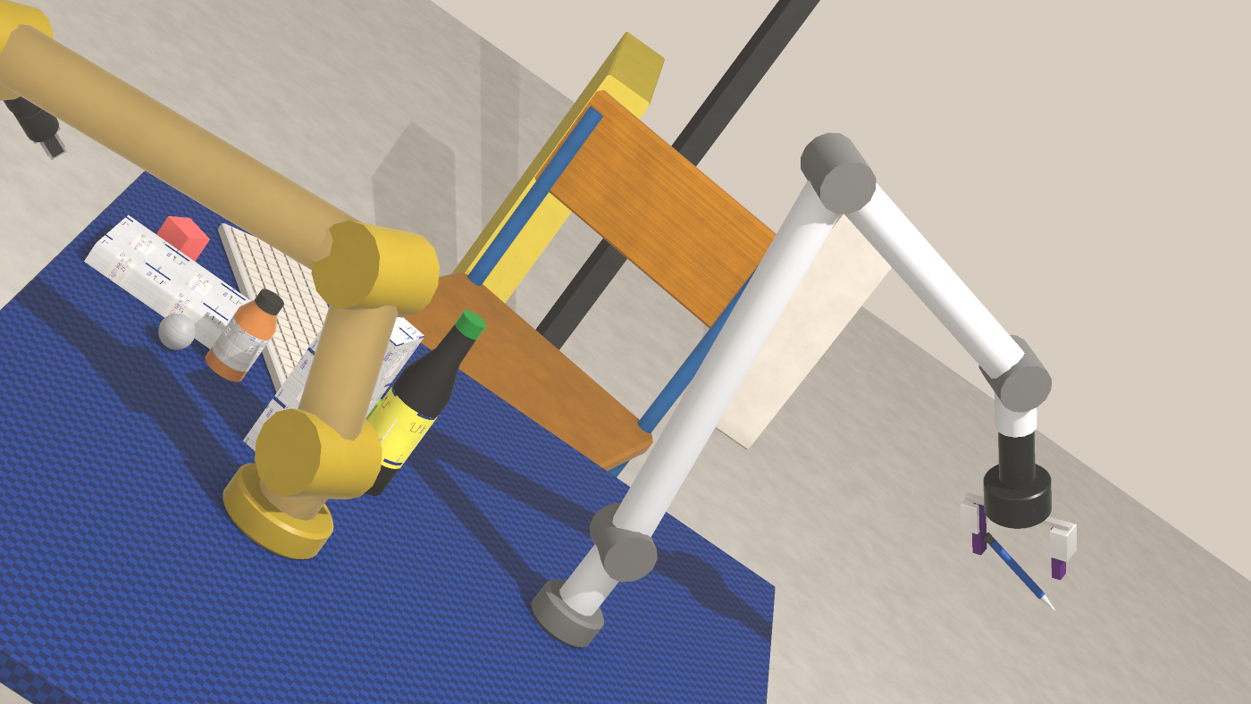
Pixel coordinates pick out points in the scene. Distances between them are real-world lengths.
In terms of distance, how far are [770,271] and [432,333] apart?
4.537 feet

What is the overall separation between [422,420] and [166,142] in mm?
430

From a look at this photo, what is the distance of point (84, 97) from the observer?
8.398 feet

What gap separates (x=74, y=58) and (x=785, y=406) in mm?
3852

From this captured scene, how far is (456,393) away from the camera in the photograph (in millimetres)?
3183

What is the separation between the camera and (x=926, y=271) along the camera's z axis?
8.765 ft

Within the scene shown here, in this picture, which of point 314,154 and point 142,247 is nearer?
point 142,247

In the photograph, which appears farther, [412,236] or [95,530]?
[412,236]

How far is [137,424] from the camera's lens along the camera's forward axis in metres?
2.60

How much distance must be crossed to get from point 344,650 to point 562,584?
40.1 centimetres

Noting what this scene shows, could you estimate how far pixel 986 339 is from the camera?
2.74 metres

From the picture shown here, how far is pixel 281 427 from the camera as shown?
8.340 ft

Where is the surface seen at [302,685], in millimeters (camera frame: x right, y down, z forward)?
(-303, 313, 2384)

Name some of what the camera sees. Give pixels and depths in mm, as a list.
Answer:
- bottle (245, 336): 2794 mm
- cube (183, 236): 2963 mm

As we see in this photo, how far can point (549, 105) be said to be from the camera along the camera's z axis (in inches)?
282.73

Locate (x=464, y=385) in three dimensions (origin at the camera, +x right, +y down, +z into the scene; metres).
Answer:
(-0.204, 0.042, 3.220)

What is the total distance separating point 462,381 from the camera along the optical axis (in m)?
3.23

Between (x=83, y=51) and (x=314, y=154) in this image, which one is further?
(x=314, y=154)
